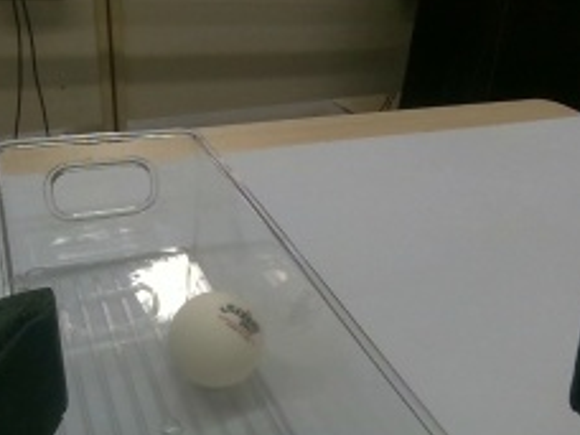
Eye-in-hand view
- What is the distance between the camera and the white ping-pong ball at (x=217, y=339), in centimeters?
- 21.9 centimeters.
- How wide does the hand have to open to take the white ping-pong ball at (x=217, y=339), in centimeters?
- 3.7 centimeters.
